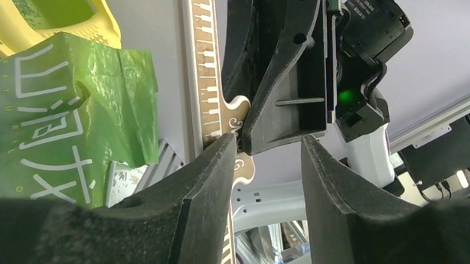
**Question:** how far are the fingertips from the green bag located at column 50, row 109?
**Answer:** The green bag is 19.1cm away.

